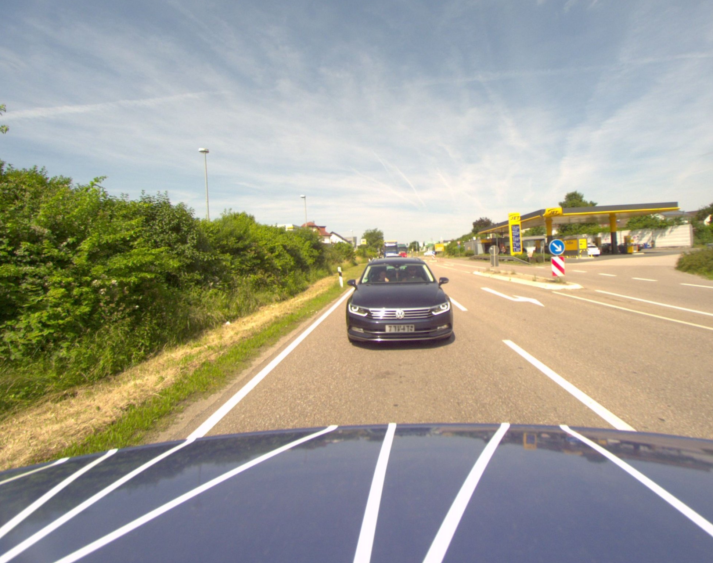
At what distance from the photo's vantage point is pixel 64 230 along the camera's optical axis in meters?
7.06

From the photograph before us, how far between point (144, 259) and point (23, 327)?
229cm

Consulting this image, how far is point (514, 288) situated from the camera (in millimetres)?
13245

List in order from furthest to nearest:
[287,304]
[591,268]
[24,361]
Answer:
[591,268] > [287,304] > [24,361]

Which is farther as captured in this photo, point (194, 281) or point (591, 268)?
point (591, 268)

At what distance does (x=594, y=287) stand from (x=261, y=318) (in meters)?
12.9

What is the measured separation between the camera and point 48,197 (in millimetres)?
7623

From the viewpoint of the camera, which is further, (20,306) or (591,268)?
(591,268)

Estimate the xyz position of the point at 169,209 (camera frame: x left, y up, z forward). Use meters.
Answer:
(5.97, 2.39, 11.48)

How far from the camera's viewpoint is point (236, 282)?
12683 mm

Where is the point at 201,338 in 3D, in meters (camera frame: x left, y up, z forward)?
(3.91, -1.43, 9.23)

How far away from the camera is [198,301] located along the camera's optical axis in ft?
36.0

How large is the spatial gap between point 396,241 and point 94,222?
57.4 m

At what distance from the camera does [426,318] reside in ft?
17.6

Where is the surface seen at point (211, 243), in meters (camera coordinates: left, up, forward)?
(5.31, 1.46, 13.06)

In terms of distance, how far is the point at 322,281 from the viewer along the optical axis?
918 inches

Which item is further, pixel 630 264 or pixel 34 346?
pixel 630 264

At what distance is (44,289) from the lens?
6523mm

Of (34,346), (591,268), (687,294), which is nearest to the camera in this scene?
(34,346)

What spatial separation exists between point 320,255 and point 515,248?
87.2ft

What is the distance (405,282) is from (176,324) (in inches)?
214

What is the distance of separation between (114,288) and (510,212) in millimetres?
40891

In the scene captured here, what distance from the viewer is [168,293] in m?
9.42
